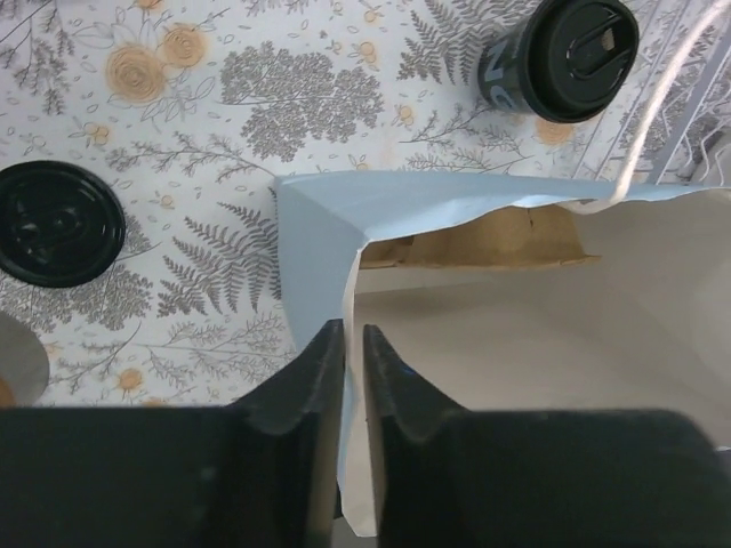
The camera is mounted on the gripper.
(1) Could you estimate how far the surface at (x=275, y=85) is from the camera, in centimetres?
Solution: 35.4 cm
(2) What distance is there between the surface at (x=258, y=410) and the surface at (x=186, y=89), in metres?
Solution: 0.331 m
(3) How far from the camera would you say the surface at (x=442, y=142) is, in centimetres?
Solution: 40.4 cm
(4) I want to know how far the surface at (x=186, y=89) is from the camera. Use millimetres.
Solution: 339 mm
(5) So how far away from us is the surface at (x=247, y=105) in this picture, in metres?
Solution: 0.353 m
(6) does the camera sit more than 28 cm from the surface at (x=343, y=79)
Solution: Yes
